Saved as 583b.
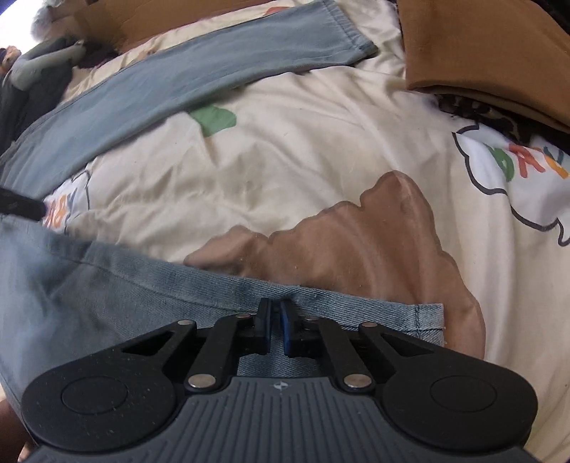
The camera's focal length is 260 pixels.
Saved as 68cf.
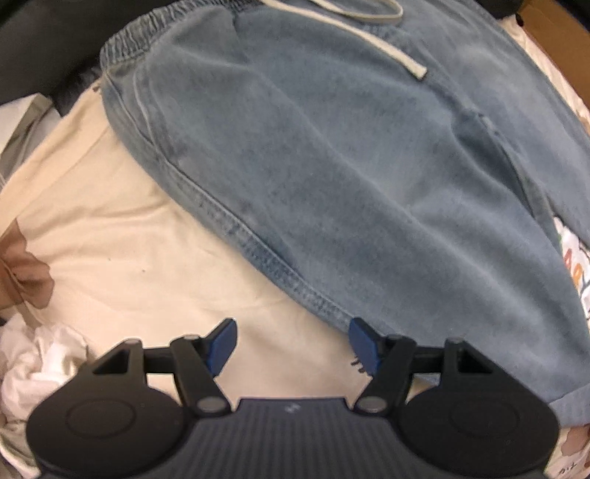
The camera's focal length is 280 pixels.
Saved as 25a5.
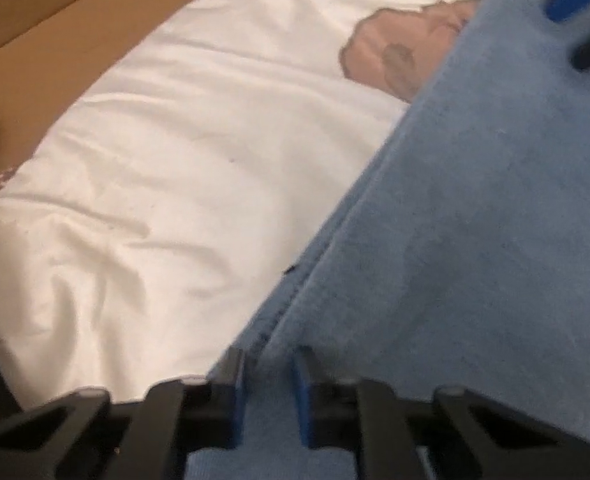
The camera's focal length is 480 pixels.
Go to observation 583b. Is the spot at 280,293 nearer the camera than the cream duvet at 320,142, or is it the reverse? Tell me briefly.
The spot at 280,293 sits closer.
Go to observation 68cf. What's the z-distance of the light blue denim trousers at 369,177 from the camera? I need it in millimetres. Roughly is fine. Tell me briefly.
Estimated at 196 mm.
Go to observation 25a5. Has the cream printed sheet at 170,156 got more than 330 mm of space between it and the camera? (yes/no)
No.
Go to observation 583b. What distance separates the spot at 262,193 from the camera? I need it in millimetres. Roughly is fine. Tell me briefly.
About 185 mm from the camera.
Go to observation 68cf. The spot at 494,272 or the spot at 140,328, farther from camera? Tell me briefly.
The spot at 494,272 is more distant.
